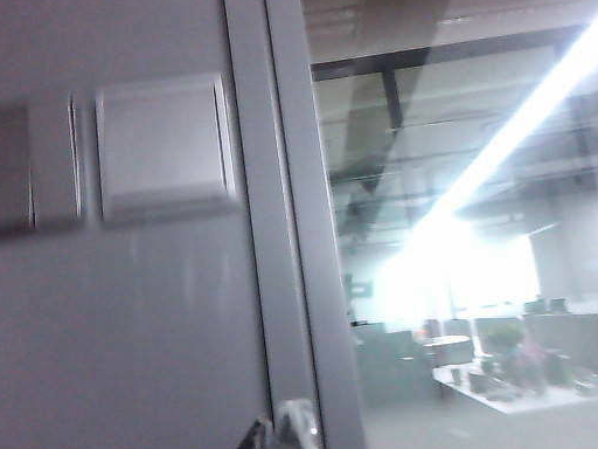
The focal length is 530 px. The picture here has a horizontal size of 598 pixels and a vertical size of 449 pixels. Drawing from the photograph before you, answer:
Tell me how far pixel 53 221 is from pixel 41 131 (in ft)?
0.22

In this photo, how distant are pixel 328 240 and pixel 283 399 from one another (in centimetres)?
10.5

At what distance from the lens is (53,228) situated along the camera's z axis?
372 mm

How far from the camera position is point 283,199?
36.0cm

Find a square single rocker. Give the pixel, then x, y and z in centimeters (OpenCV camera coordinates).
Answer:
(165, 147), at (-9.3, -5.3, 37.5)

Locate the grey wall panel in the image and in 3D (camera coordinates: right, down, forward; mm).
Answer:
[99, 326], at (-132, 68, 363)

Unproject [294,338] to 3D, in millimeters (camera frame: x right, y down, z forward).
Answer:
(-3, 73, 341)

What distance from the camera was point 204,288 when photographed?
363mm

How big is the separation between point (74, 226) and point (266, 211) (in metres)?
0.13

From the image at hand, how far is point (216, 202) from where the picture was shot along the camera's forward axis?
366 mm

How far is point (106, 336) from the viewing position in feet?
1.19

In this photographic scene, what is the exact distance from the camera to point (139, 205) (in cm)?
36.9

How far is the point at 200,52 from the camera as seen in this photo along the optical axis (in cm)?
40.2

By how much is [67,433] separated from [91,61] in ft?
0.85

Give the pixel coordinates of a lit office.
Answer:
(507, 361)

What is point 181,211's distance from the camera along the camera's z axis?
0.37 m

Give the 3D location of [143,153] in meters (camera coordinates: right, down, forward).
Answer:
(-0.108, -0.049, 0.376)
